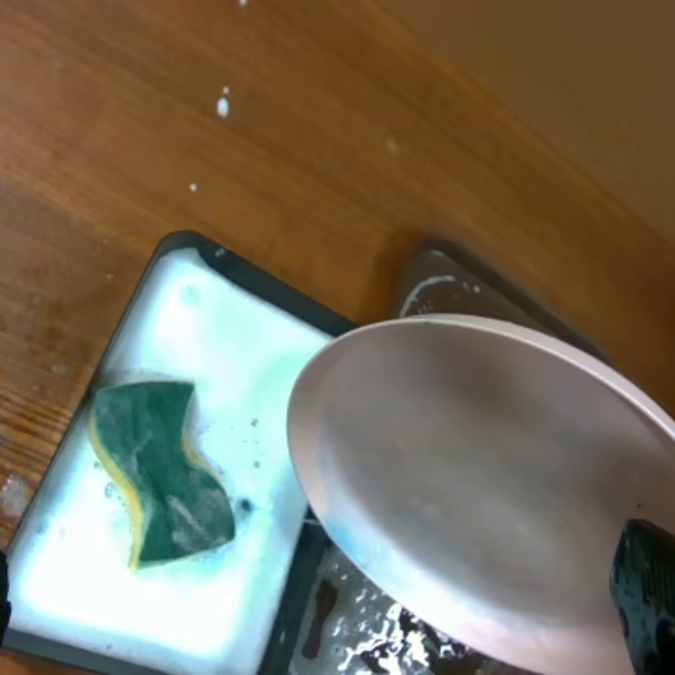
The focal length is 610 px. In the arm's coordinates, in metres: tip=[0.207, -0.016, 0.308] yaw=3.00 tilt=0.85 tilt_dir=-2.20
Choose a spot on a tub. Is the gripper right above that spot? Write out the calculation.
Tub: at (66, 544)
Going straight down, the gripper lands at: (59, 517)
Error right in the image ≈ 0.005 m
Error up in the image ≈ -0.015 m
Image right, in the arm's axes = (cos(yaw), sin(yaw)) = (cos(3.00), sin(3.00)) = (-0.990, 0.141)
Image up, in the arm's axes = (-sin(yaw), cos(yaw)) = (-0.141, -0.990)
Move = error right · image right + error up · image up = 0.005 · (-0.990, 0.141) + (-0.015) · (-0.141, -0.990) = (-0.003, 0.016) m
Target = tip + move = (0.207, -0.016) + (-0.003, 0.016) = (0.204, 0.000) m
Length of the move = √((-0.003)² + 0.016²) = 0.016 m
Lined up (within 0.02 m)? 0.016 < 0.02, so yes
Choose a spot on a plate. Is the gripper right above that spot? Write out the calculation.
Plate: at (516, 490)
Going straight down, the gripper lands at: (59, 517)
Error right in the image ≈ 0.145 m
Error up in the image ≈ 0.014 m
Image right, in the arm's axes = (cos(yaw), sin(yaw)) = (cos(3.00), sin(3.00)) = (-0.990, 0.141)
Image up, in the arm's axes = (-sin(yaw), cos(yaw)) = (-0.141, -0.990)
Move = error right · image right + error up · image up = 0.145 · (-0.990, 0.141) + 0.014 · (-0.141, -0.990) = (-0.146, 0.007) m
Target = tip + move = (0.207, -0.016) + (-0.146, 0.007) = (0.061, -0.009) m
Length of the move = √((-0.146)² + 0.007²) = 0.146 m
Lined up (within 0.02 m)? 0.146 ≥ 0.02, so no
